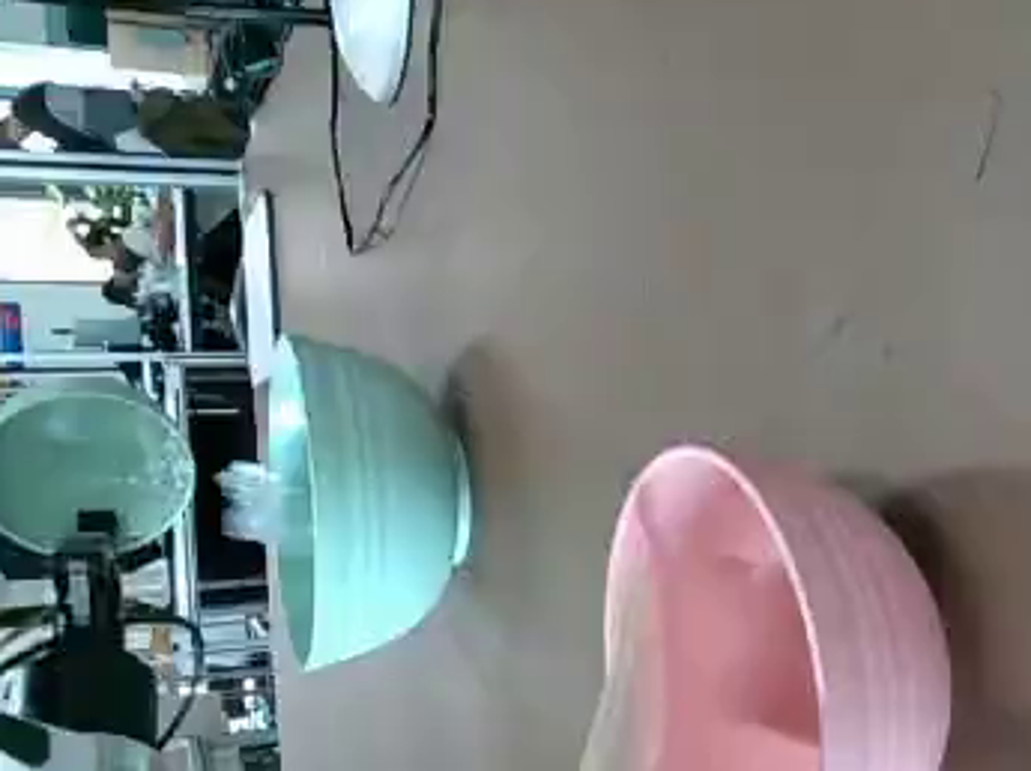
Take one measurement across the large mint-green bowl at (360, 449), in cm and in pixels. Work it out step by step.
Real size ≈ 16.3 cm
Edge pixels: (357, 353), (385, 641)
Size in the image = sqrt((385 - 357)^2 + (641 - 353)^2) = 289 px
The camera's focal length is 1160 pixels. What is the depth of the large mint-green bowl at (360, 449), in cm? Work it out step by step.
Depth = focal length * real size / size in the image = 1160 * 16.3 / 289 = 65.4 cm
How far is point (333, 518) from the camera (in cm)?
59.5
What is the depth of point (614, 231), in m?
0.465
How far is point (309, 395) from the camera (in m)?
0.607
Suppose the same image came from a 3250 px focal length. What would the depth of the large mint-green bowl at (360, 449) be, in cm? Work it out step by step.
Depth = focal length * real size / size in the image = 3250 * 16.3 / 289 = 183.3 cm
